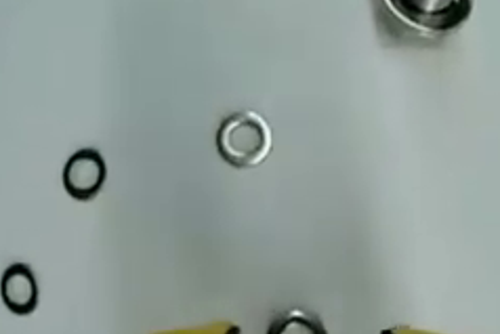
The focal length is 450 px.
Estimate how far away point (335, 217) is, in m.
0.145
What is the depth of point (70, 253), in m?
0.141
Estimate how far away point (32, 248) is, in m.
0.141
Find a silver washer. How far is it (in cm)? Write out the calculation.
Location: (244, 158)
Edges: (243, 112), (243, 167)
Apparent size = 167 − 112 = 55 px
True size ≈ 1.9 cm
Distance from the camera = focal length × true size ÷ apparent size = 450 × 1.9 ÷ 55 = 15.5 cm
